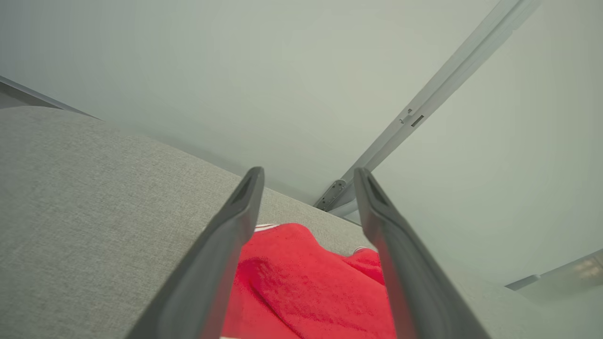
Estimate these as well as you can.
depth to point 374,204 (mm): 84
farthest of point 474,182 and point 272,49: point 474,182
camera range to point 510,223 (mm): 717
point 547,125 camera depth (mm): 520
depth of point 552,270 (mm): 832
